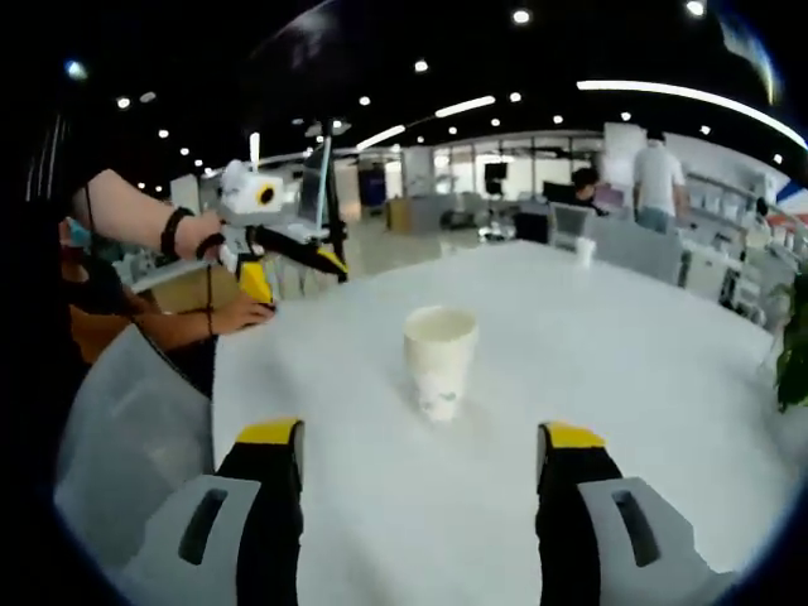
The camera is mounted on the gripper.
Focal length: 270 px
Set the gripper width for the white paper cup at 436,369: how wide is it (metres)? A rough figure will do. Answer: 0.06 m
From end to end, how long is the white paper cup at 436,369 (metres)? A rough figure will do. Answer: 0.12 m
